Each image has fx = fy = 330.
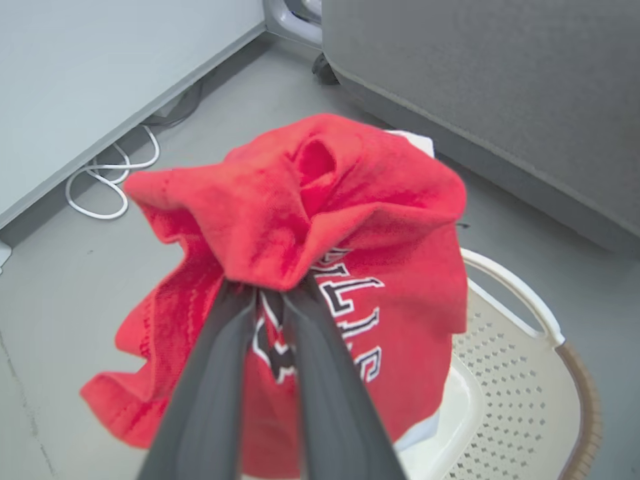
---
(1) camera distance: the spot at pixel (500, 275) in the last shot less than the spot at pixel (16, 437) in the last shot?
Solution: yes
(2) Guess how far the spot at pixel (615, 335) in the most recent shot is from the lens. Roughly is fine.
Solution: approximately 42 cm
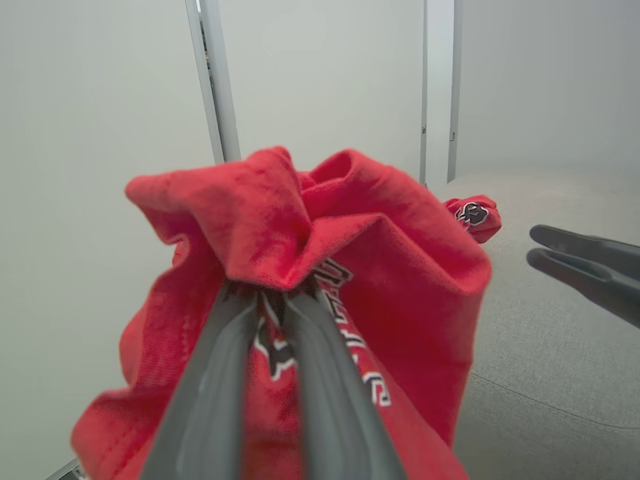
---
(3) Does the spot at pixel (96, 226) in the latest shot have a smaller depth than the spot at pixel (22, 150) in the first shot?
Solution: no
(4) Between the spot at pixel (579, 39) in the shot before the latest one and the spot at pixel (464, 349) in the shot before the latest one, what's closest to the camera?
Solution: the spot at pixel (579, 39) in the shot before the latest one
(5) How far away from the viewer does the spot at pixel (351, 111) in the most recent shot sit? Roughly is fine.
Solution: approximately 109 cm
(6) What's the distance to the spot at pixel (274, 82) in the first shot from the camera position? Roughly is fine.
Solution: approximately 67 cm
